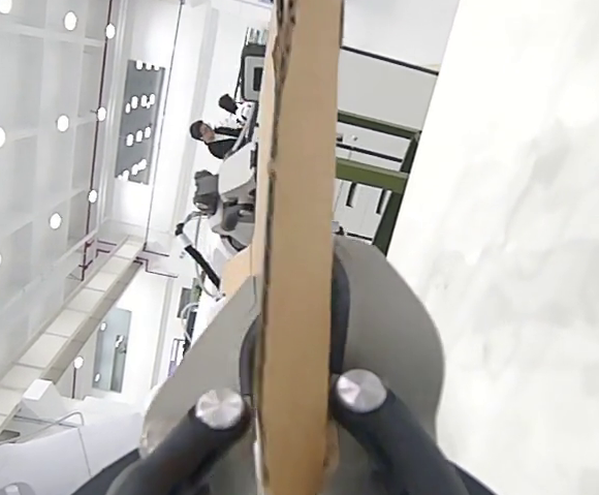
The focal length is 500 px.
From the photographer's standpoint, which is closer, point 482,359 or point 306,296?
point 306,296

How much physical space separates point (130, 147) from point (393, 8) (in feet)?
15.857

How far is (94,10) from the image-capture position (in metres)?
6.672

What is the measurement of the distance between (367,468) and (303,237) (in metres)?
0.042

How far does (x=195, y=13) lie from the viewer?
22.017 feet

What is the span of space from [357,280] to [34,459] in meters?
0.589

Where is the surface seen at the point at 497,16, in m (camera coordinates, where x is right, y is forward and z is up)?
(0.205, 0.511, 0.244)

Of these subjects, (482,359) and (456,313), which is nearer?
(482,359)

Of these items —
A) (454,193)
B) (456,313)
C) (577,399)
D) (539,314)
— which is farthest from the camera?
(454,193)

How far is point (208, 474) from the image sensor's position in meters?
0.075

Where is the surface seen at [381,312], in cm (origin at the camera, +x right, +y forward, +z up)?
(1.6, 10.2, -1.3)

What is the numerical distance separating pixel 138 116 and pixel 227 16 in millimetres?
1843

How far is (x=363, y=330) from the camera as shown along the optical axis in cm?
9.9

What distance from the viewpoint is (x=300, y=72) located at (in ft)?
0.316

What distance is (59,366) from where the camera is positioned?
621.9 cm

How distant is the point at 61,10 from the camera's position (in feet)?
19.925

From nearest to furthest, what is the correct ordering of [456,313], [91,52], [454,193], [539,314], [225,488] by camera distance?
1. [225,488]
2. [539,314]
3. [456,313]
4. [454,193]
5. [91,52]

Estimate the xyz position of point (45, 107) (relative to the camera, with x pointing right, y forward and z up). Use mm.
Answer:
(-3180, 6136, 1747)

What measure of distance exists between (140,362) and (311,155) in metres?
6.962

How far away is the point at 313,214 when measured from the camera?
93mm

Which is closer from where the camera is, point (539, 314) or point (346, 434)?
point (346, 434)

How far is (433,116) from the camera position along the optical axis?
64.8cm

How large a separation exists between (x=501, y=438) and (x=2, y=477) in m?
0.513
